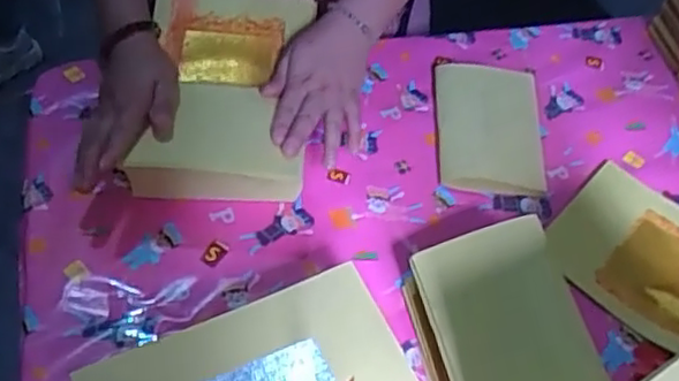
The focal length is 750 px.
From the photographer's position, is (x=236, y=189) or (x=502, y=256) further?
(x=236, y=189)

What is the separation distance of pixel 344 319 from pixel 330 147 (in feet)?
0.636

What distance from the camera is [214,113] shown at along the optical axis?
0.706 m

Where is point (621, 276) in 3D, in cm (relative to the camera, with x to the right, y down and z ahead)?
(27.4, 8.4, 73.7)

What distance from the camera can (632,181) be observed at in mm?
805

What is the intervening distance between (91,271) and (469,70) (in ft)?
1.491

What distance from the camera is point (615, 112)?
858mm

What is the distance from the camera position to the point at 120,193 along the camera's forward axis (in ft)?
2.416

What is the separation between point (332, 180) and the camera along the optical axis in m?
0.771

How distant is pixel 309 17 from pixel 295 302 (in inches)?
12.55

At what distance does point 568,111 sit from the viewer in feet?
2.801

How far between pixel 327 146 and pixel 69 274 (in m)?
0.265

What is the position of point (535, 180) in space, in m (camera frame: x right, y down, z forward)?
(0.202, -0.011, 0.784)

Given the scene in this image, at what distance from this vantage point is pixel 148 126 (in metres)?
0.692

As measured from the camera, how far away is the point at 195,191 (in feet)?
2.345

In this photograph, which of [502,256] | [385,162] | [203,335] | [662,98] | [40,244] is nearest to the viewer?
[203,335]

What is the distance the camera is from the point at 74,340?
650 millimetres

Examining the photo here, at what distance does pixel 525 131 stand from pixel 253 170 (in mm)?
310

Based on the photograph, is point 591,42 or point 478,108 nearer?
point 478,108

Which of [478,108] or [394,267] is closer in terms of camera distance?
[394,267]

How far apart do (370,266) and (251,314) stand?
0.572ft

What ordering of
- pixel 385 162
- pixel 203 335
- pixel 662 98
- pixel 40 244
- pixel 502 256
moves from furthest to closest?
pixel 662 98, pixel 385 162, pixel 40 244, pixel 502 256, pixel 203 335

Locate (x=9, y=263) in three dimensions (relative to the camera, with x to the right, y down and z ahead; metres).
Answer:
(-0.688, 0.152, 1.549)
